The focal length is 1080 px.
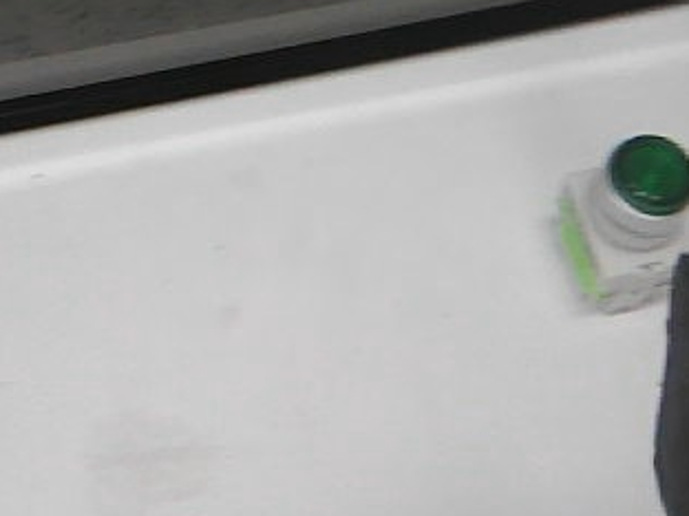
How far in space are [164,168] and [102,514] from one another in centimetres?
11.9

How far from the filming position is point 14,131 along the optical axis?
39.8 cm

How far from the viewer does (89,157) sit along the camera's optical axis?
1.283 feet

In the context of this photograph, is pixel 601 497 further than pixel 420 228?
No

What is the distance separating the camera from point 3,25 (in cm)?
32.0

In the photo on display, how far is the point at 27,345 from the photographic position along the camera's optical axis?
365 millimetres

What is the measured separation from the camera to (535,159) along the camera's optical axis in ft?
1.315

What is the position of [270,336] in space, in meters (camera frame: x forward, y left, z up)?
(0.371, 0.025, -0.026)

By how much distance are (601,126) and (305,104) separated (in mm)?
111

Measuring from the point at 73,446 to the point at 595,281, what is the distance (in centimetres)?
17.3

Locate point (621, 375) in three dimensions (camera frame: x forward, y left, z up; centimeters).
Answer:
(37.3, -9.2, -3.8)

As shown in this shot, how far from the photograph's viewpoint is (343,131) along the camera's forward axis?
401 millimetres

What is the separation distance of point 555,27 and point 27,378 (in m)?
0.236

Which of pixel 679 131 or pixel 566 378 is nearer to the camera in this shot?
pixel 566 378

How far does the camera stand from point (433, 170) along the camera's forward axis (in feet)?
1.302

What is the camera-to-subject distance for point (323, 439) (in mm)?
360

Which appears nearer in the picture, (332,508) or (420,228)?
(332,508)

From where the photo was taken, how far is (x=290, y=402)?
0.364m

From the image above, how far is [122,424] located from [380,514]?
8.7 centimetres

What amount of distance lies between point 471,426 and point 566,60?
0.147 m

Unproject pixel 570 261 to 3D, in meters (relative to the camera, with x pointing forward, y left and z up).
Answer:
(0.387, -0.079, -0.001)
